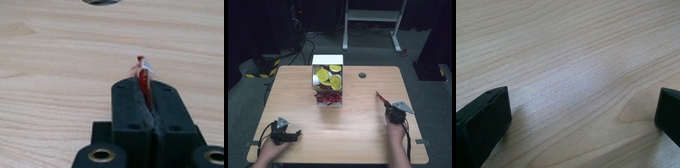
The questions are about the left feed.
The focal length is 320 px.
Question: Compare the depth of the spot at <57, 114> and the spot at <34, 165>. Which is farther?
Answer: The more distant is the spot at <57, 114>.

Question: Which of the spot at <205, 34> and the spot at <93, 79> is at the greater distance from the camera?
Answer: The spot at <205, 34>.

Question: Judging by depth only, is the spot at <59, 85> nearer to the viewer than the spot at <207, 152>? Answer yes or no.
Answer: no

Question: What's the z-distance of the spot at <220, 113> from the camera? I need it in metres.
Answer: About 0.212 meters from the camera.

